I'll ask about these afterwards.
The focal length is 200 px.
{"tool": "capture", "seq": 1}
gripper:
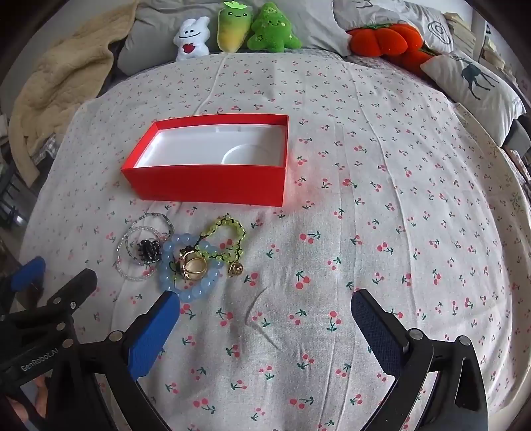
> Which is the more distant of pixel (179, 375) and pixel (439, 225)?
pixel (439, 225)
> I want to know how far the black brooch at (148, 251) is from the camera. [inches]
7.2
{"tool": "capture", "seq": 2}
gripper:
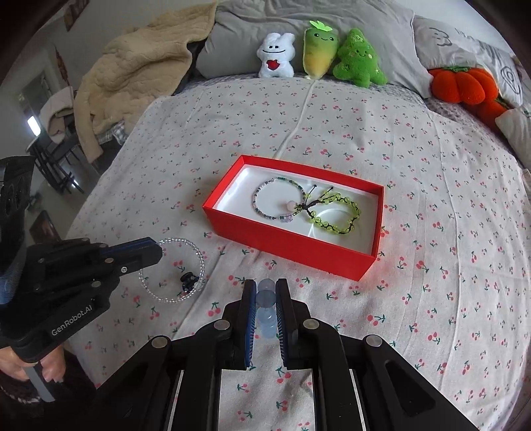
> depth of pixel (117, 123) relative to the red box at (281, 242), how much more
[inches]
17.3
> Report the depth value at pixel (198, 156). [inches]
13.8
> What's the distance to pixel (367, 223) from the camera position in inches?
7.5
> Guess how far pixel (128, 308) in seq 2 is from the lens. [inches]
8.1
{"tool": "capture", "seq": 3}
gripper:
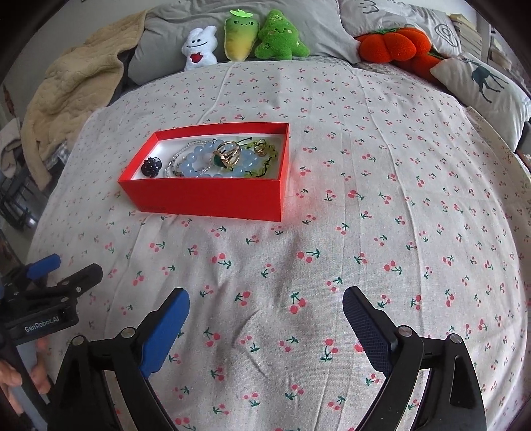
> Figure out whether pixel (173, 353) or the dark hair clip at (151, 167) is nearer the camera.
pixel (173, 353)
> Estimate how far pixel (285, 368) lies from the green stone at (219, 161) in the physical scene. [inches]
7.3
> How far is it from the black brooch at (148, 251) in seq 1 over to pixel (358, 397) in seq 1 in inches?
9.4
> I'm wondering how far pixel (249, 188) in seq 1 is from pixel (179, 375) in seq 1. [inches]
7.1
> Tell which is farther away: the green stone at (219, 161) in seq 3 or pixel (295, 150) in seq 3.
pixel (295, 150) in seq 3
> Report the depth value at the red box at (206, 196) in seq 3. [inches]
7.1
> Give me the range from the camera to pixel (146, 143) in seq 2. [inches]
18.7
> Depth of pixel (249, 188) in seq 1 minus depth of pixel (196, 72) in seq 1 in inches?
-6.0
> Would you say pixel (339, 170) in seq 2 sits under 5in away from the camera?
No
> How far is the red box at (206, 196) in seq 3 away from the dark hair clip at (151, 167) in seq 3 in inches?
3.2
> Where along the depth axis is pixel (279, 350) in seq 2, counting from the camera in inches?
6.8
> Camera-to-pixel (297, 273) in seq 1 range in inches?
7.1
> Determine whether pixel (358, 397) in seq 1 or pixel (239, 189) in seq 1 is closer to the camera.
pixel (358, 397) in seq 1
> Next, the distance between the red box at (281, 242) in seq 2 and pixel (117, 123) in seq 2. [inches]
37.6
